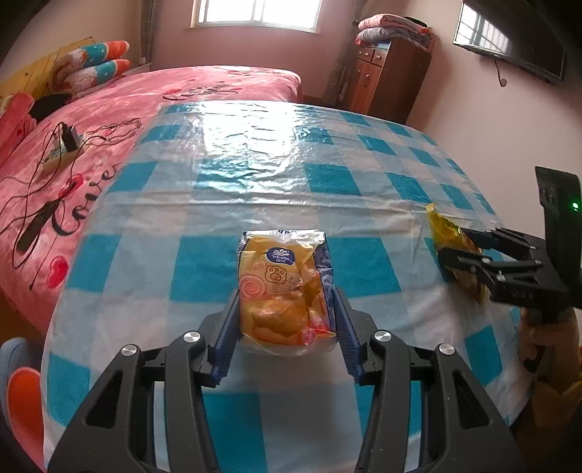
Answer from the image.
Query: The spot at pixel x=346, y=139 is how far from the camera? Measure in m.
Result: roughly 0.314 m
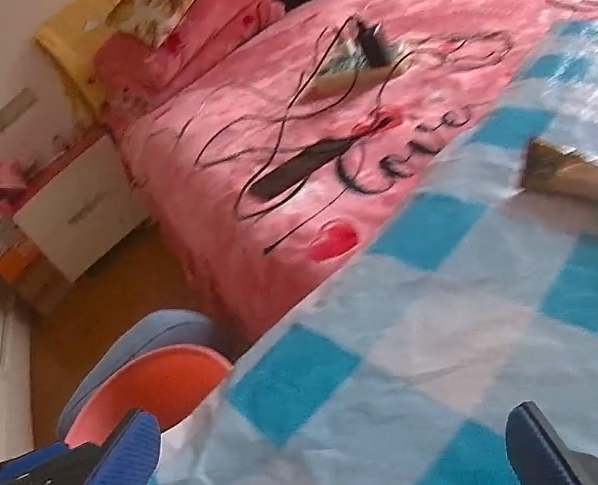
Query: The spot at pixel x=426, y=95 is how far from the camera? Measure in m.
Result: roughly 0.606 m
